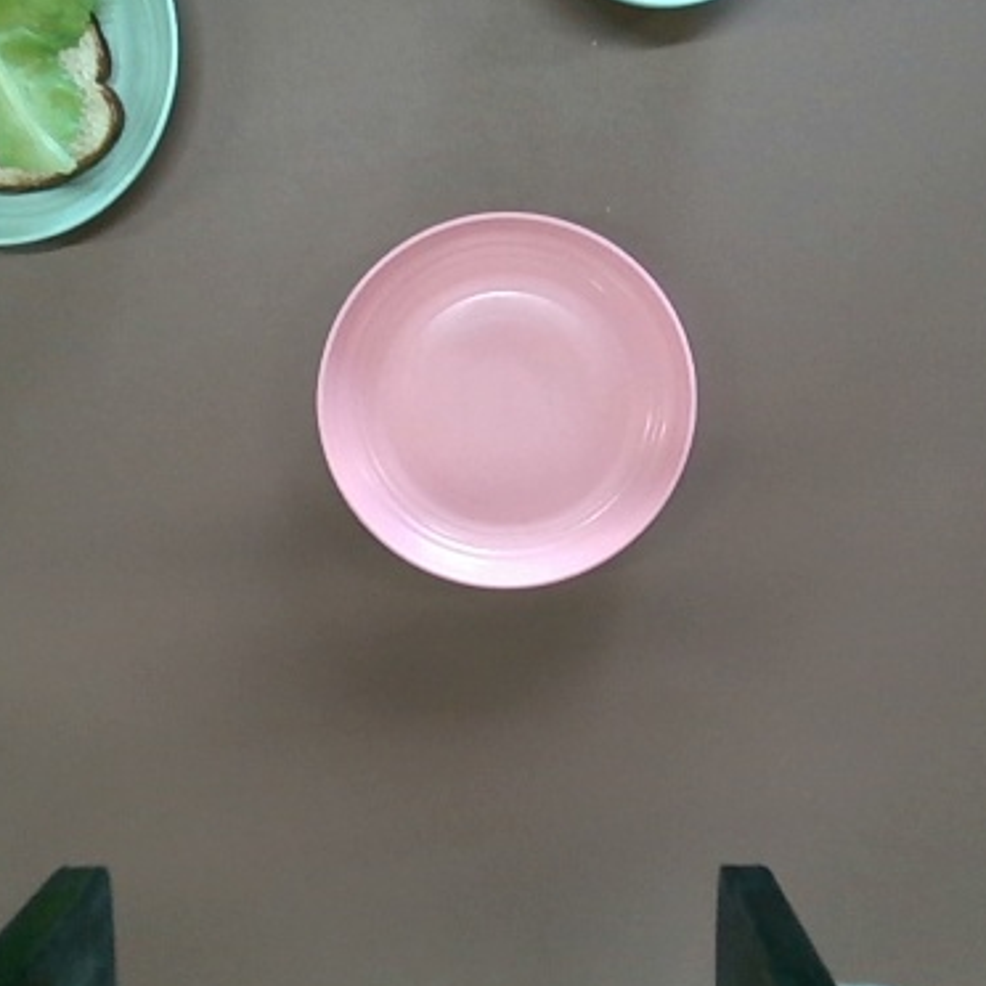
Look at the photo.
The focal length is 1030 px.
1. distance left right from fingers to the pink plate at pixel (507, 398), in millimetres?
Right: 23 mm.
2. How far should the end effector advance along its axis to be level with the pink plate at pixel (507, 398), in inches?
About 15.8 in.
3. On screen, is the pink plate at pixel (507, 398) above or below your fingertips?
Above.
